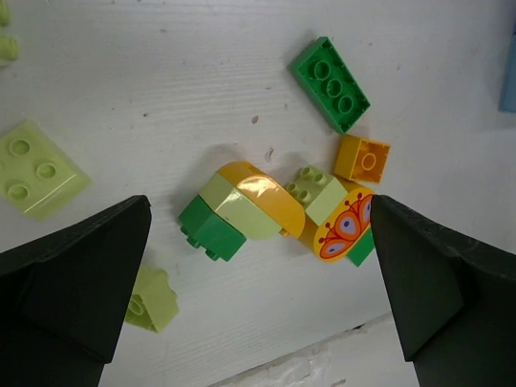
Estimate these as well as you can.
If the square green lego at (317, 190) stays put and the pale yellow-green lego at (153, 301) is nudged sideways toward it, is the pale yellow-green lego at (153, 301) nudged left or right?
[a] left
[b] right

b

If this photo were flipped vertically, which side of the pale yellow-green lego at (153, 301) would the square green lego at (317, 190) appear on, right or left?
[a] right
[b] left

a

